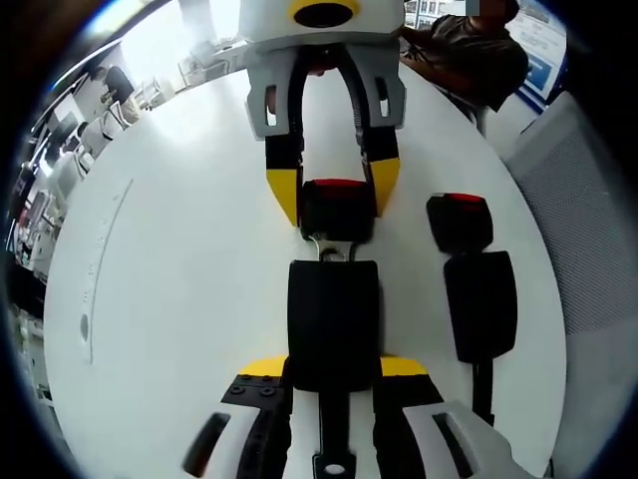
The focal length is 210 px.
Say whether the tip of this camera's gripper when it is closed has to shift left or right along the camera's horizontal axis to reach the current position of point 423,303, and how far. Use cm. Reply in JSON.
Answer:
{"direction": "right", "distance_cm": 6.0}

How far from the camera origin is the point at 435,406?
52 mm

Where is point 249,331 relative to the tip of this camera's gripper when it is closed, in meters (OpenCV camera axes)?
(-0.057, -0.007, 0.011)

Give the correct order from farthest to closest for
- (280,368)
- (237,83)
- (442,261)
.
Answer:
(237,83), (442,261), (280,368)

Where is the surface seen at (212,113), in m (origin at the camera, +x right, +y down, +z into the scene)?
(-0.200, -0.241, 0.261)

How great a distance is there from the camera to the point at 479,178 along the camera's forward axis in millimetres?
182

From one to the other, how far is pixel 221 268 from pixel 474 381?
0.21 m

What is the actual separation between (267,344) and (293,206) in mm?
95

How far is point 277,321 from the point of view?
130mm

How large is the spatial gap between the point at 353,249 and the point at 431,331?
0.259 feet

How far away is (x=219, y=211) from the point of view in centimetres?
16.8

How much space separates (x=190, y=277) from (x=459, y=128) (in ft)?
1.22

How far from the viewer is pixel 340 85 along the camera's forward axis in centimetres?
27.6

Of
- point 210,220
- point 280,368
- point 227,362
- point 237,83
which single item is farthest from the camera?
point 237,83

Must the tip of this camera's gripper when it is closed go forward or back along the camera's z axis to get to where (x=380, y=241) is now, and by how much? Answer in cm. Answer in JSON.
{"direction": "forward", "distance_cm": 3.5}

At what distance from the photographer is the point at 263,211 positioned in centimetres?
16.5

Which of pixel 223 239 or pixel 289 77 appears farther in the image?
pixel 223 239

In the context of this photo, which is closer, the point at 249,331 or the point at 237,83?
the point at 249,331

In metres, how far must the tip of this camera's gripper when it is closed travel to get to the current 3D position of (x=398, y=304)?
0.05

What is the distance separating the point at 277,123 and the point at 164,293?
16.0cm

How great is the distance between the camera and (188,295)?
137 millimetres

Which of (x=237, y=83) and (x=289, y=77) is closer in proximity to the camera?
(x=289, y=77)

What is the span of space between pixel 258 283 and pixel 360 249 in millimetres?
75

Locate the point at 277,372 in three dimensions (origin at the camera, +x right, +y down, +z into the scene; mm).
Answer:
(-23, 53, 82)

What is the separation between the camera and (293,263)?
113 millimetres

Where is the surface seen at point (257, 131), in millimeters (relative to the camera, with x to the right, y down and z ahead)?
(-45, -77, 110)

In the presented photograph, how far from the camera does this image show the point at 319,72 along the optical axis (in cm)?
11.8
